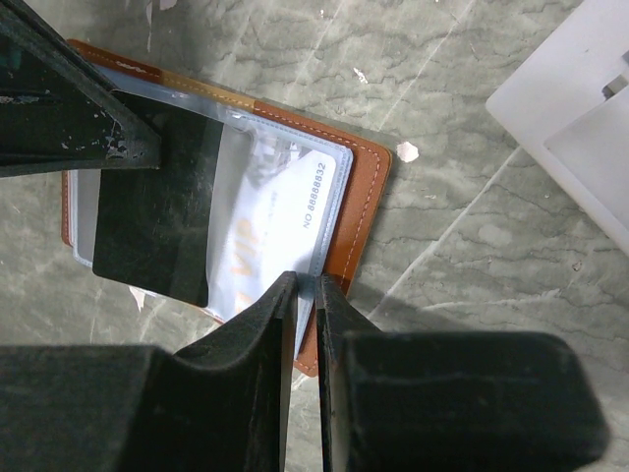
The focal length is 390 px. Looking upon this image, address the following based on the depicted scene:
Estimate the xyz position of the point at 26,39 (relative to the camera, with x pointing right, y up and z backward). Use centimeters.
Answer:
(-8.6, 5.6, -11.1)

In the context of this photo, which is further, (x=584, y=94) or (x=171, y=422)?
(x=584, y=94)

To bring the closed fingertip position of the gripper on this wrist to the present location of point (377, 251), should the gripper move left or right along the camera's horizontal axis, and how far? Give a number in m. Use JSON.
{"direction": "right", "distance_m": 0.024}

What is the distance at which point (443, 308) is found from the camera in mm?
140

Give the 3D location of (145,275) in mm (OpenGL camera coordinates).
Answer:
(-80, -19, -175)

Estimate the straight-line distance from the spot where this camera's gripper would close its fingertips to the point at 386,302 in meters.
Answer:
0.030

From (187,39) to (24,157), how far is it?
0.241 ft

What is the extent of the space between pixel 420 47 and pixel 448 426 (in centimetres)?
11.8

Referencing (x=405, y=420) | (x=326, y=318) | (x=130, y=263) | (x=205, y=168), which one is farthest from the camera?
(x=130, y=263)

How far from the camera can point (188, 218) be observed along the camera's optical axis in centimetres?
16.3

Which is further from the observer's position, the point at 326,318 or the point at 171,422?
the point at 326,318

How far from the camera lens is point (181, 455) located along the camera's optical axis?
0.044 metres

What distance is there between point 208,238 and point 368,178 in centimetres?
7.4

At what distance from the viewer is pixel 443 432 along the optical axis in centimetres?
2.9

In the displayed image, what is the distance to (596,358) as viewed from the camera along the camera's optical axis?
0.124 meters

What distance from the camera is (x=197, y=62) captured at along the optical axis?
0.503ft

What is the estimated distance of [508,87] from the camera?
0.081 m

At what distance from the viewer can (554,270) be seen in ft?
0.399

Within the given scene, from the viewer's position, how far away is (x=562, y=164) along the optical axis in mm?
84

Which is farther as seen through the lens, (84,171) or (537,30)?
(84,171)

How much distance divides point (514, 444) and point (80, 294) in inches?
10.20

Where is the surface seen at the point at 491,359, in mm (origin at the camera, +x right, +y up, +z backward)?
(14, -11, -33)

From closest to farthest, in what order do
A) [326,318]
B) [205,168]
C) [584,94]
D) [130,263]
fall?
[584,94] → [326,318] → [205,168] → [130,263]

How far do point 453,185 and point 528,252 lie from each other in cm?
3.2

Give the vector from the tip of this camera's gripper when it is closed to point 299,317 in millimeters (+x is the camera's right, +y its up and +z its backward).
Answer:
(-6, -18, -10)

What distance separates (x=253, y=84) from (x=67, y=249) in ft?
0.521

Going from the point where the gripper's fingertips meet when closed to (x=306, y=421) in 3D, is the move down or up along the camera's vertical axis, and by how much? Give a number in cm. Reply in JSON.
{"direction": "down", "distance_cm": 7.3}
